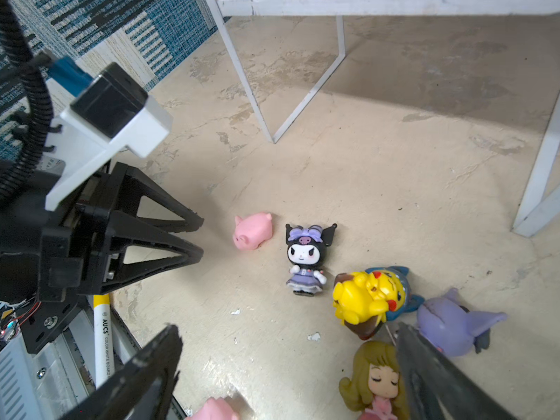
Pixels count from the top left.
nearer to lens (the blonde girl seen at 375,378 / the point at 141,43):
the blonde girl seen at 375,378
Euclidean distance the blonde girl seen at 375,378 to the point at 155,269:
7.3 inches
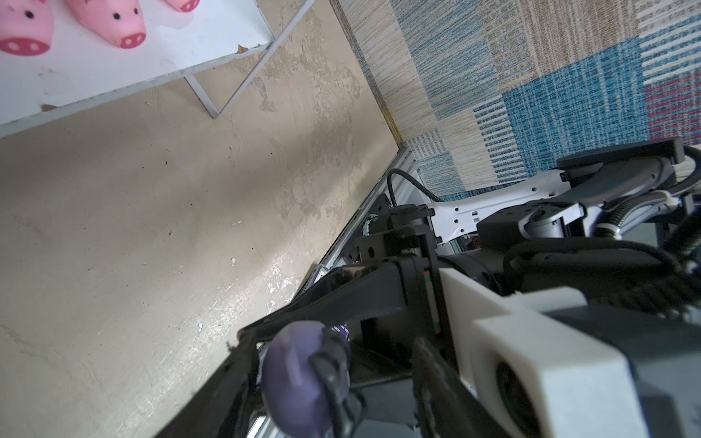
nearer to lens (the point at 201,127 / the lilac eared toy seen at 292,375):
the lilac eared toy seen at 292,375
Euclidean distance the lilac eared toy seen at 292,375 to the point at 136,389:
11.2 inches
